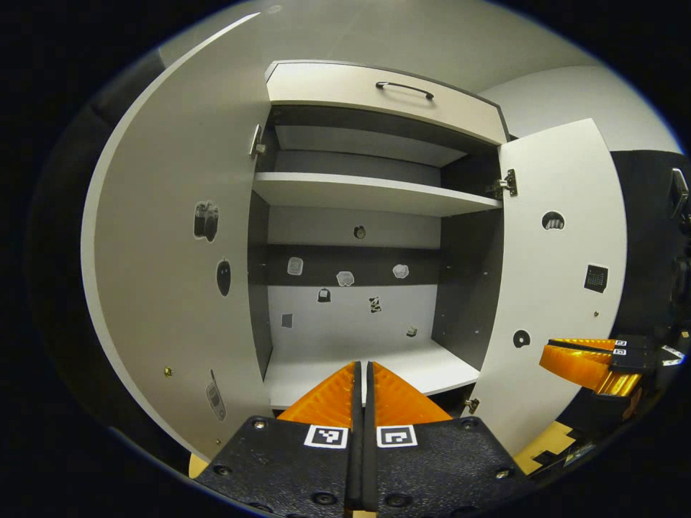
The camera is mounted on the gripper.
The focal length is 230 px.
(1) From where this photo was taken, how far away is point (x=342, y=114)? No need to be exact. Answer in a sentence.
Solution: Point (x=342, y=114) lies at roughly 34 cm from the camera.
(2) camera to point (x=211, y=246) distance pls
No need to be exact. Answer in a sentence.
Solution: Point (x=211, y=246) appears at a camera distance of 19 cm.
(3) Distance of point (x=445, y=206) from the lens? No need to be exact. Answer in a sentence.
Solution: Point (x=445, y=206) lies at roughly 46 cm from the camera.
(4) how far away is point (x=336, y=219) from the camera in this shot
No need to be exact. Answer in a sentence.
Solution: The camera is separated from point (x=336, y=219) by 60 cm.
